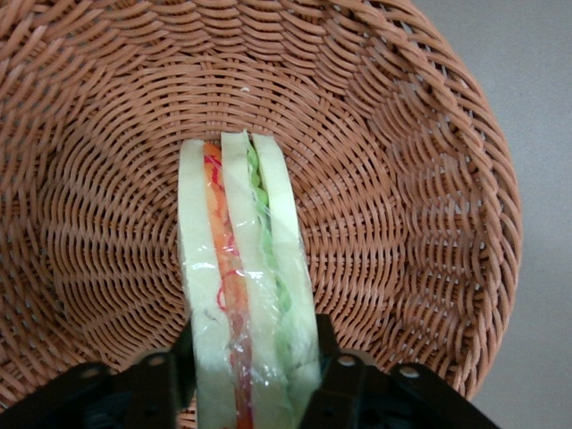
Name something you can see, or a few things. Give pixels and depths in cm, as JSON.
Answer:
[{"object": "basket", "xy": [402, 179], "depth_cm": 19.0}, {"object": "sandwich", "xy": [242, 259], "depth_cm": 13.5}]

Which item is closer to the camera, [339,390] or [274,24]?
[339,390]

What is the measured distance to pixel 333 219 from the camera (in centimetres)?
19.8

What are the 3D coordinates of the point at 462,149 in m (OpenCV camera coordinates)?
(0.077, -0.031, 0.153)

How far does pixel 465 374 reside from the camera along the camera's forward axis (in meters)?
0.17

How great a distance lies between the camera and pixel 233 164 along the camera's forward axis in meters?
0.15

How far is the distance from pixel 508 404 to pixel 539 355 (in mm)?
41

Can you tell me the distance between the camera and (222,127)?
190 millimetres

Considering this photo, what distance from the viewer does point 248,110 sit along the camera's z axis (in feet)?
0.62

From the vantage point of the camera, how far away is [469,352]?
16.6 cm

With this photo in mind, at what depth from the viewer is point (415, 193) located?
186mm

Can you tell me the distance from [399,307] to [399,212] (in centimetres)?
5.6

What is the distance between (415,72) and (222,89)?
9.8cm

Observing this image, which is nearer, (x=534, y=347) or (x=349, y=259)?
(x=349, y=259)

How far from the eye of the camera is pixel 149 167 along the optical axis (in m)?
0.20

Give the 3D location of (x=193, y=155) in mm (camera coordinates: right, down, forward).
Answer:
(-43, -28, 156)

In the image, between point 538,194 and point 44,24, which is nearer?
point 44,24

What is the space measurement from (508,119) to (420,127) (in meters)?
0.07
